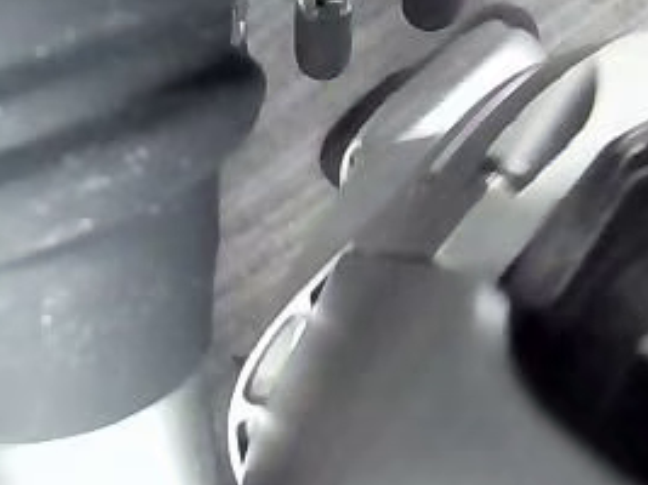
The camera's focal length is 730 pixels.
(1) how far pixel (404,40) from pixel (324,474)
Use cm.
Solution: Just about 54.0 centimeters.
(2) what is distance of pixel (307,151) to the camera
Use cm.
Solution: It's roughly 63.1 centimeters from the lens.
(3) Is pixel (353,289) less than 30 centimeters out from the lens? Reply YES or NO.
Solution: YES
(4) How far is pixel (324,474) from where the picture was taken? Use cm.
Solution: I'd say 9.9 centimeters.
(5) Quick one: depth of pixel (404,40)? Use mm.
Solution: It's about 602 millimeters away.
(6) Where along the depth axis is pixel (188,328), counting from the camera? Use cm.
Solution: Depth: 5.6 centimeters.
